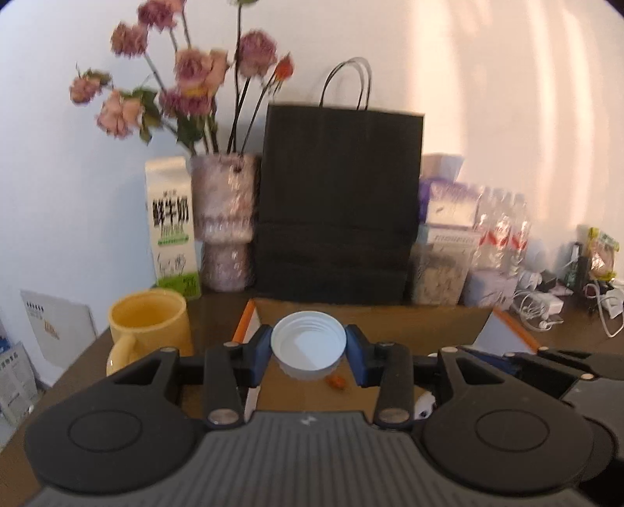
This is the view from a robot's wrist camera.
(1) Point 527,197 — depth?
Solution: 21.2 in.
(2) What's the distance to point 72,326 from the camera position?
Solution: 27.6 in.
(3) From the camera, how far is point 106,224?
Solution: 23.4 in.
